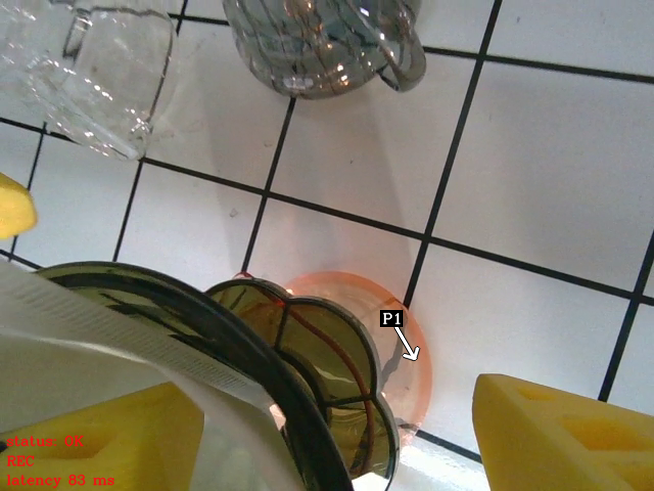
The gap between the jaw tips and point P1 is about 132 mm.
